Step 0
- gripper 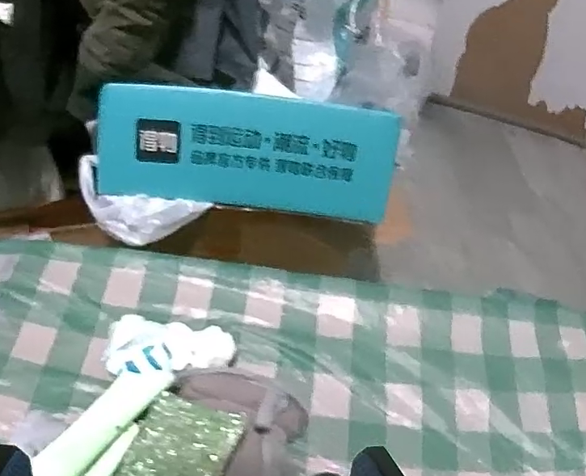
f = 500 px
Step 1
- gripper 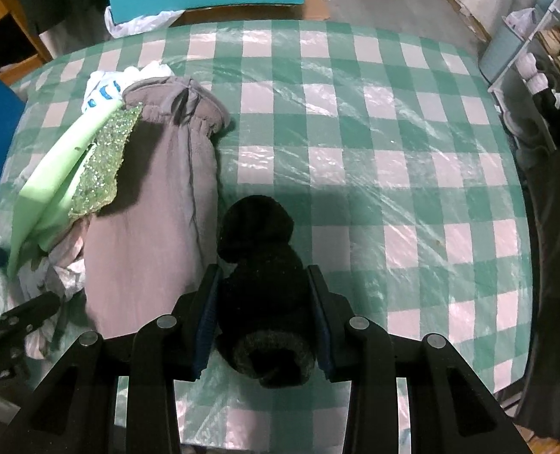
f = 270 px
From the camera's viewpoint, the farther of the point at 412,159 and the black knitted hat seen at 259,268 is the point at 412,159.
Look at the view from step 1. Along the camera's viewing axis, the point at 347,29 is 22.5 centimeters out.
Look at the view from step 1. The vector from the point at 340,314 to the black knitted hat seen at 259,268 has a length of 3.7 centimeters.
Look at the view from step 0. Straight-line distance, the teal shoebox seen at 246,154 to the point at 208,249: 15.0 centimeters.
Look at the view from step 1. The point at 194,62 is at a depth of 22.4 centimeters.
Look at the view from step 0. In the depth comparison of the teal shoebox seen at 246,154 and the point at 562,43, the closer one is the teal shoebox seen at 246,154.
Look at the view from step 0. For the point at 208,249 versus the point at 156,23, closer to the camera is the point at 156,23.
